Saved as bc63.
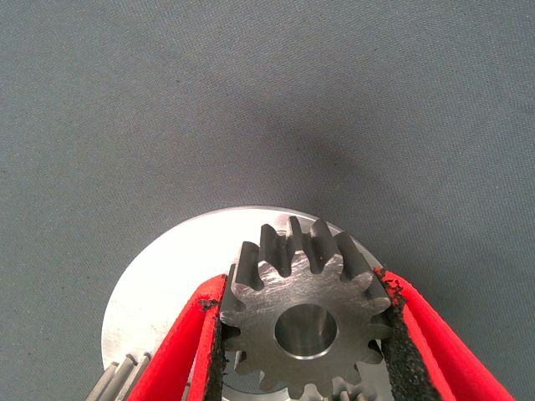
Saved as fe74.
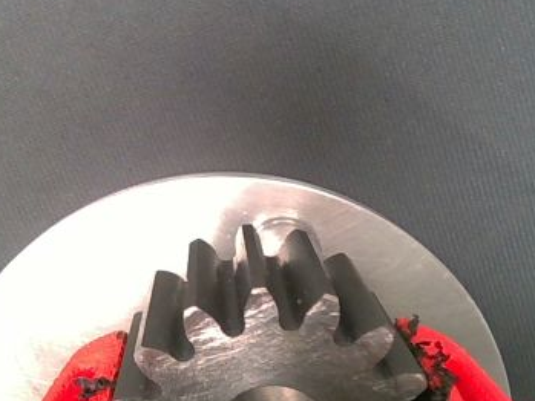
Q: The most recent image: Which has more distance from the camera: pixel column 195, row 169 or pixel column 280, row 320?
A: pixel column 195, row 169
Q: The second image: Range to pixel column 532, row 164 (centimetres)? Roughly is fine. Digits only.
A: 14
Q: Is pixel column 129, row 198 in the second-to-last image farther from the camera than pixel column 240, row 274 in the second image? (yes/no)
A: Yes
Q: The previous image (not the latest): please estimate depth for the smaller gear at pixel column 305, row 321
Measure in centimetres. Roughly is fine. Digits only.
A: 8
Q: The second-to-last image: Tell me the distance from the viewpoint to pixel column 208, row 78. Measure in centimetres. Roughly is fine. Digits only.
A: 12
